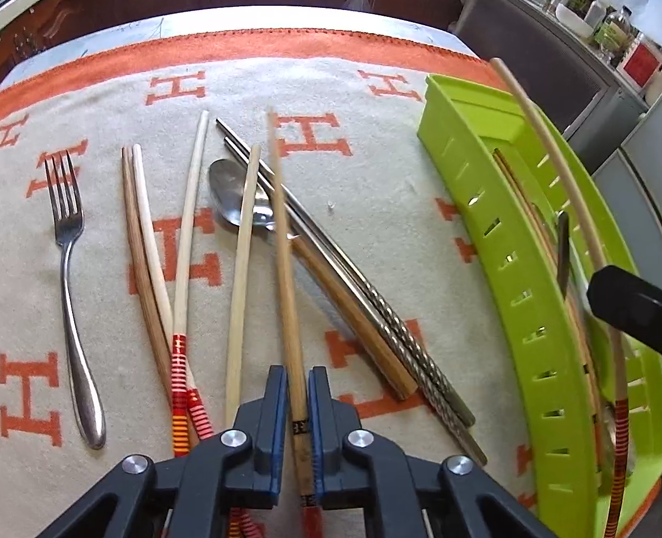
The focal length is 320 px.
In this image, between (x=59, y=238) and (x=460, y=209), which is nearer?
(x=59, y=238)

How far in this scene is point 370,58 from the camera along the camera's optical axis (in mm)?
267

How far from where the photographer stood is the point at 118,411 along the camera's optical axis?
107 millimetres

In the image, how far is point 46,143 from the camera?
0.161m

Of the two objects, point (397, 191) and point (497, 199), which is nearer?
point (497, 199)

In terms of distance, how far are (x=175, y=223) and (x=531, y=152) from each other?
0.903 ft

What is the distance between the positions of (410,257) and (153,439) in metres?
0.151

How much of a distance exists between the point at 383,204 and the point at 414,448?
128 mm

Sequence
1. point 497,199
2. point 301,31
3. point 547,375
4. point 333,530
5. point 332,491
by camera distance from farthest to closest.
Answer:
point 301,31 → point 497,199 → point 547,375 → point 333,530 → point 332,491

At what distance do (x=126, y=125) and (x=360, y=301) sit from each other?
196 millimetres

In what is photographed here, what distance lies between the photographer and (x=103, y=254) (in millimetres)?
136

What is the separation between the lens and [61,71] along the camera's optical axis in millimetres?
206

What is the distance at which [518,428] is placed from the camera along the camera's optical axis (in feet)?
0.448

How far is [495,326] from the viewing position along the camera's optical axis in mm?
161

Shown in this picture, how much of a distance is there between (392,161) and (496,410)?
15.9cm

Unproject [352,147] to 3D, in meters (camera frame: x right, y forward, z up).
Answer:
(0.015, 0.198, 0.078)

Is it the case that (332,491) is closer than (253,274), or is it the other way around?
(332,491)

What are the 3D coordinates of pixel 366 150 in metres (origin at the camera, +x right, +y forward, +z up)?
(0.024, 0.199, 0.076)

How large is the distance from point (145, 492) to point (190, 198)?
0.139 metres

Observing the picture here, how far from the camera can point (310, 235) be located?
0.157 metres

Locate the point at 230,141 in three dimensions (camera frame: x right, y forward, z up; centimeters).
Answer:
(-6.0, 18.0, 7.8)

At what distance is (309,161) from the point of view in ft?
0.608

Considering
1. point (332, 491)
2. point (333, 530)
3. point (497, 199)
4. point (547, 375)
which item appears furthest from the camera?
point (497, 199)
